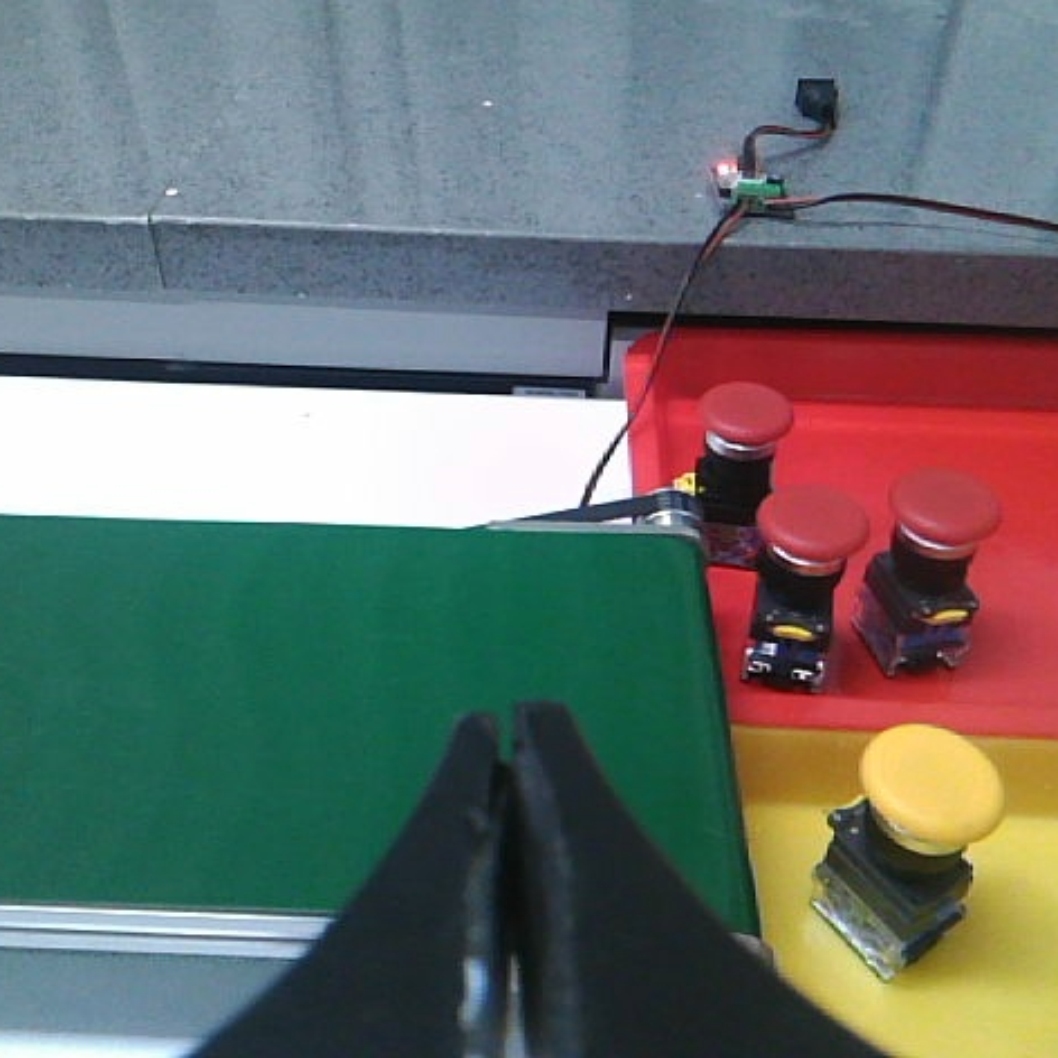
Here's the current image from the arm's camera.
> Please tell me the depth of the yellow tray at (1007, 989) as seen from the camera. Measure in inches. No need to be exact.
13in
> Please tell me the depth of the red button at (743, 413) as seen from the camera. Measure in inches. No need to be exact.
17in
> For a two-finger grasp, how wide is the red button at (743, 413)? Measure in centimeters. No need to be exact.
4cm
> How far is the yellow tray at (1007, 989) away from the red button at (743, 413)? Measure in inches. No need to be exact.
8in
